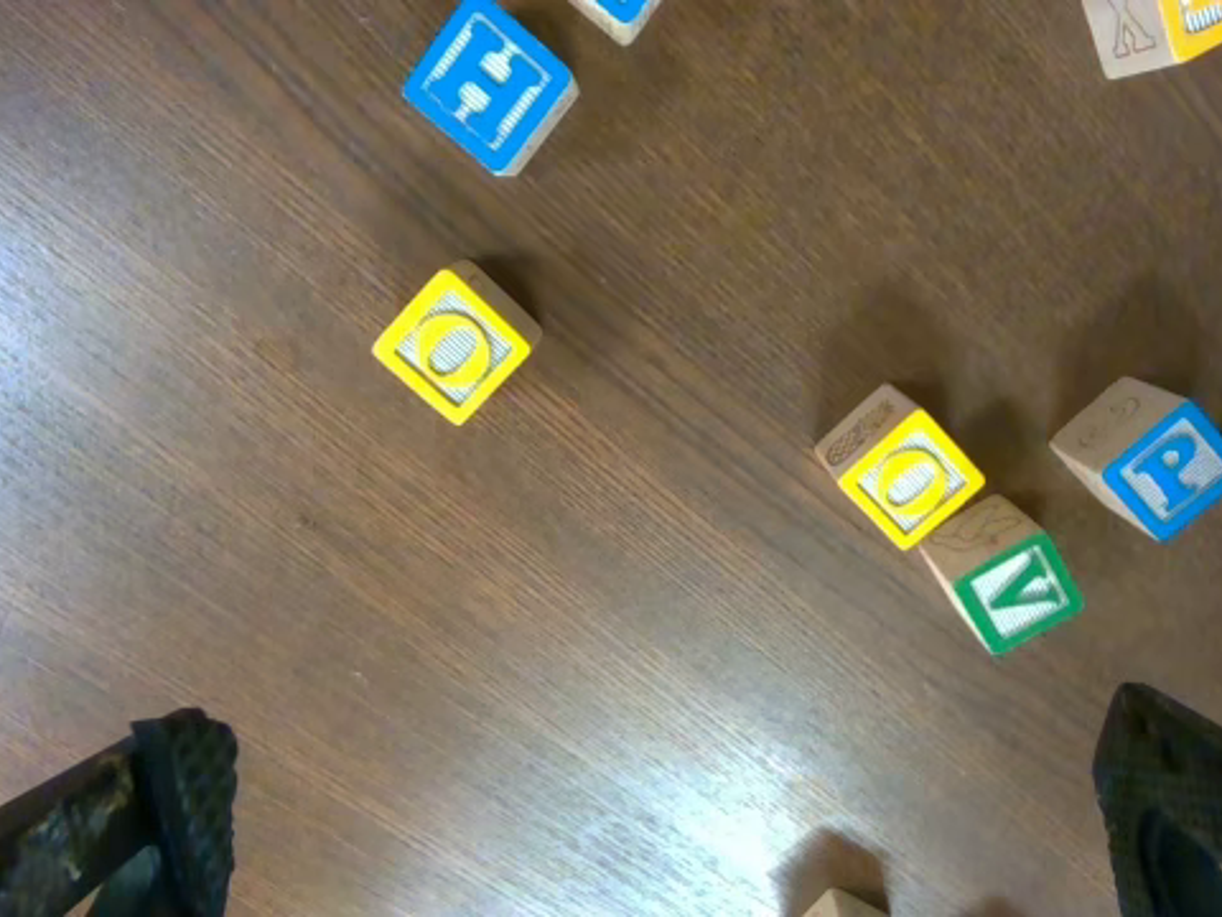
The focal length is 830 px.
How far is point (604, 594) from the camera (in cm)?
26.8
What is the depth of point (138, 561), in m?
0.264
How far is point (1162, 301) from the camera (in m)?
0.240
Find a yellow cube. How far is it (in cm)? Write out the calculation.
Pixel: (462, 334)
Endpoints: (413, 299), (501, 380)
Size in pixels = √((501 − 413)² + (380 − 299)²) = 120 px
Actual size ≈ 3.0 cm
Depth = focal length × actual size / size in pixels = 830 × 3.0 / 120 = 20.8 cm
